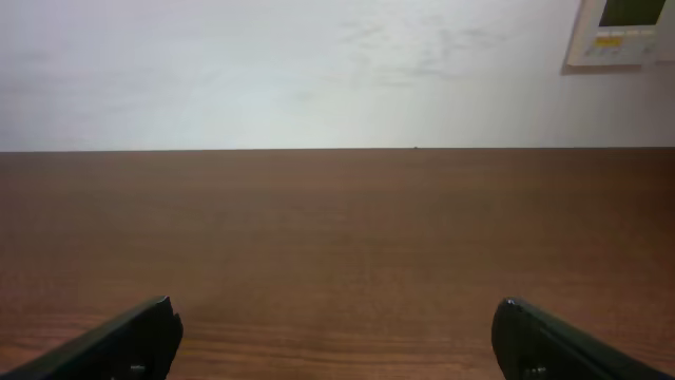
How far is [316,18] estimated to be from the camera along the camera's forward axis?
1.728 ft

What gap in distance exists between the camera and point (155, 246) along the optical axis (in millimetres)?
395

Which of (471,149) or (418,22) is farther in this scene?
(471,149)

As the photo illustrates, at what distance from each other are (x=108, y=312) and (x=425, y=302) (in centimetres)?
29.2

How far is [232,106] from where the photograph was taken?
599 mm

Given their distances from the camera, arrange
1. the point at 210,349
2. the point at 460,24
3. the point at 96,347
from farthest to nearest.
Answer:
the point at 460,24 → the point at 210,349 → the point at 96,347

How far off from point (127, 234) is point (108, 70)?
0.330 meters

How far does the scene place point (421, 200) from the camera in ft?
1.537

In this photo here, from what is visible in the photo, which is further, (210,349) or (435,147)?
(435,147)

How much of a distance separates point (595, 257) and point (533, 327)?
14.51 inches

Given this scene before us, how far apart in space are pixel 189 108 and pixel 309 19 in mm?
260

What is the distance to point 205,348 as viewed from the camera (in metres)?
0.278

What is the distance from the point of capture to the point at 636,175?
1.693 ft

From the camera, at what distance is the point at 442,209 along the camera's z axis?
449 mm

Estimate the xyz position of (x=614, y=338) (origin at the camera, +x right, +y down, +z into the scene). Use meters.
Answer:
(0.228, 0.122, 0.276)

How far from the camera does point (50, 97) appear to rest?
603 mm

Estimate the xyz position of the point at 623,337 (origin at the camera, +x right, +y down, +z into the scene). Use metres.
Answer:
(0.236, 0.121, 0.277)

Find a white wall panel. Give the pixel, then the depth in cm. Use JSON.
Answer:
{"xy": [622, 30], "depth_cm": 51.4}
